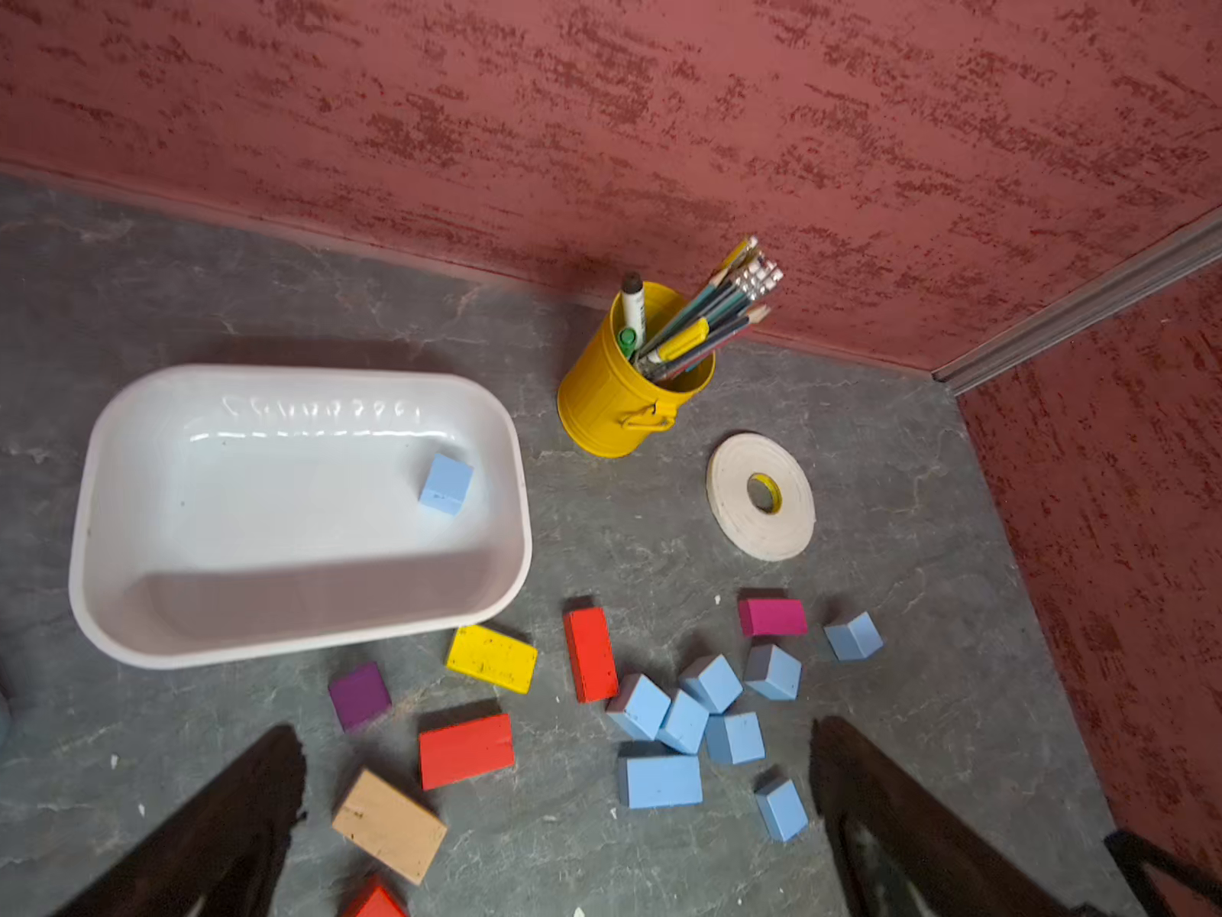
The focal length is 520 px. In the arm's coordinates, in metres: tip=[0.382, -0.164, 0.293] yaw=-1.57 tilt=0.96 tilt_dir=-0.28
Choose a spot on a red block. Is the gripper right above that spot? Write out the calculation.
Red block: at (468, 750)
Spot straight below the gripper: (396, 724)
Error right in the image ≈ 0.045 m
Error up in the image ≈ -0.014 m
Image right, in the arm's axes = (cos(yaw), sin(yaw)) = (cos(-1.57), sin(-1.57)) = (0.001, -1.000)
Image up, in the arm's axes = (-sin(yaw), cos(yaw)) = (1.000, 0.001)
Move = error right * image right + error up * image up = 0.045 * (0.001, -1.000) + (-0.014) * (1.000, 0.001) = (-0.014, -0.045) m
Goal = tip + move = (0.382, -0.164) + (-0.014, -0.045) = (0.368, -0.209) m
Length of the move = sqrt((-0.014)^2 + (-0.045)^2) = 0.047 m
Lined up (within 0.02 m)? 0.047 >= 0.02, so no
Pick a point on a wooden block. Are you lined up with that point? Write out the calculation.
Wooden block: at (382, 819)
Spot straight below the gripper: (396, 724)
Error right in the image ≈ -0.005 m
Error up in the image ≈ -0.045 m
Image right, in the arm's axes = (cos(yaw), sin(yaw)) = (cos(-1.57), sin(-1.57)) = (0.001, -1.000)
Image up, in the arm's axes = (-sin(yaw), cos(yaw)) = (1.000, 0.001)
Move = error right * image right + error up * image up = -0.005 * (0.001, -1.000) + (-0.045) * (1.000, 0.001) = (-0.045, 0.005) m
Goal = tip + move = (0.382, -0.164) + (-0.045, 0.005) = (0.337, -0.159) m
Length of the move = sqrt((-0.045)^2 + 0.005^2) = 0.045 m
Lined up (within 0.02 m)? 0.045 >= 0.02, so no
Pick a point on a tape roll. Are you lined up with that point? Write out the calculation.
Tape roll: at (769, 533)
Spot straight below the gripper: (396, 724)
Error right in the image ≈ 0.326 m
Error up in the image ≈ 0.153 m
Image right, in the arm's axes = (cos(yaw), sin(yaw)) = (cos(-1.57), sin(-1.57)) = (0.001, -1.000)
Image up, in the arm's axes = (-sin(yaw), cos(yaw)) = (1.000, 0.001)
Move = error right * image right + error up * image up = 0.326 * (0.001, -1.000) + 0.153 * (1.000, 0.001) = (0.153, -0.326) m
Goal = tip + move = (0.382, -0.164) + (0.153, -0.326) = (0.535, -0.490) m
Length of the move = sqrt(0.153^2 + (-0.326)^2) = 0.360 m
Lined up (within 0.02 m)? 0.360 >= 0.02, so no
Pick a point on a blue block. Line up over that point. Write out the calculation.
Blue block: at (708, 679)
Spot straight below the gripper: (396, 724)
Error right in the image ≈ 0.224 m
Error up in the image ≈ 0.028 m
Image right, in the arm's axes = (cos(yaw), sin(yaw)) = (cos(-1.57), sin(-1.57)) = (0.001, -1.000)
Image up, in the arm's axes = (-sin(yaw), cos(yaw)) = (1.000, 0.001)
Move = error right * image right + error up * image up = 0.224 * (0.001, -1.000) + 0.028 * (1.000, 0.001) = (0.028, -0.224) m
Goal = tip + move = (0.382, -0.164) + (0.028, -0.224) = (0.410, -0.388) m
Length of the move = sqrt(0.028^2 + (-0.224)^2) = 0.226 m
Lined up before the move (within 0.02 m)? 0.226 >= 0.02, so no
